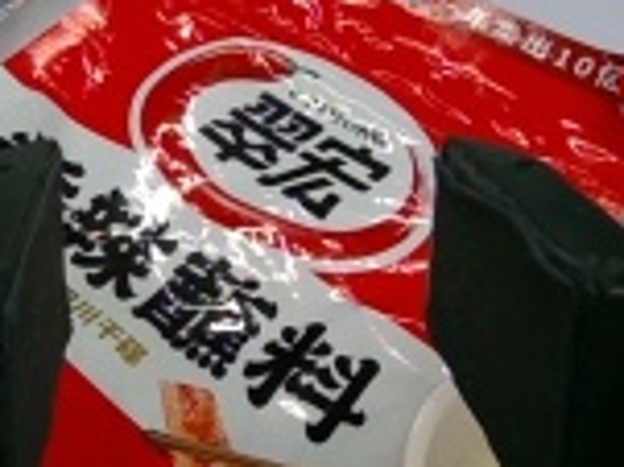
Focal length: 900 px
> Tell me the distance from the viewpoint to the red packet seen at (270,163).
0.233 meters.
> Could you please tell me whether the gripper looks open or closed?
Open
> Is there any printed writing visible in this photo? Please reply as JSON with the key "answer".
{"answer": "yes"}
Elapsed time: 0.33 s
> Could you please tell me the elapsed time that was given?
0.33 s
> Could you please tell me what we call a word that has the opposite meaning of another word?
An antonym
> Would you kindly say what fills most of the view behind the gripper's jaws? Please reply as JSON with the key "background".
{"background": "a shiny, printed plastic packet"}
